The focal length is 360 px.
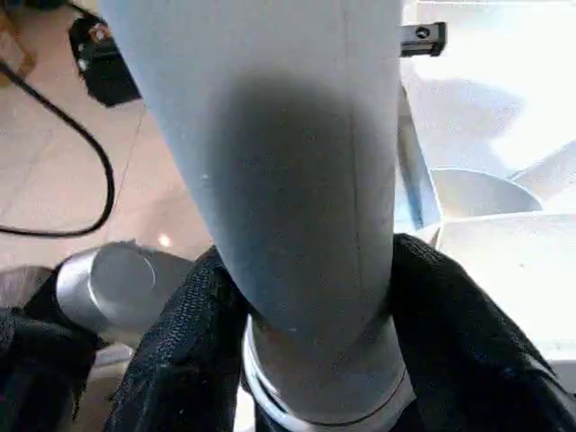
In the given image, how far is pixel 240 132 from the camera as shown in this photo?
52 mm

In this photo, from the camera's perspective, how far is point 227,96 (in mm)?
49

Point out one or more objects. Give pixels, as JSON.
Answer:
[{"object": "leg", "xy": [288, 180]}]

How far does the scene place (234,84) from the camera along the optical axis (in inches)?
1.87

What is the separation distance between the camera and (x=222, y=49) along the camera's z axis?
0.148 ft

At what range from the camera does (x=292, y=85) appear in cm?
4.8

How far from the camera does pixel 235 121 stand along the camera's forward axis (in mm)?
51

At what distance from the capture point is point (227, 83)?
0.156 feet
